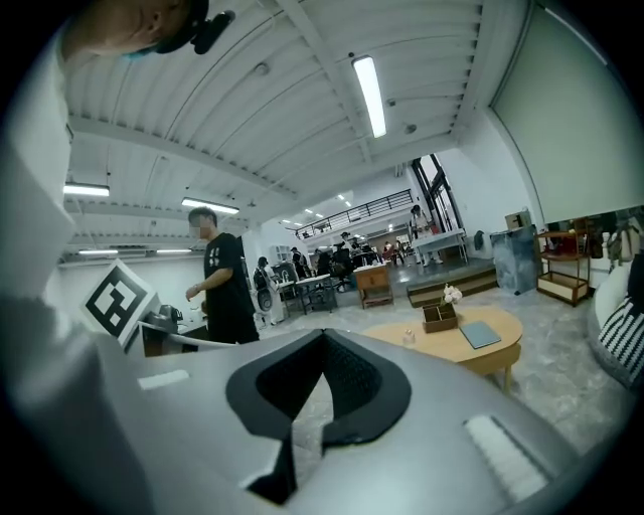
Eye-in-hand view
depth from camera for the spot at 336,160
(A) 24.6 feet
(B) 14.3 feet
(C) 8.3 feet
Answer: C
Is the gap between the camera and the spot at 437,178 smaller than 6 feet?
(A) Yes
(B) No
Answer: B
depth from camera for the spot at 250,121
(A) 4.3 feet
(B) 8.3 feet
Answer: A
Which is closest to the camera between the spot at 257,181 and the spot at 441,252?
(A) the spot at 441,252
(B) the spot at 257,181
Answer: B
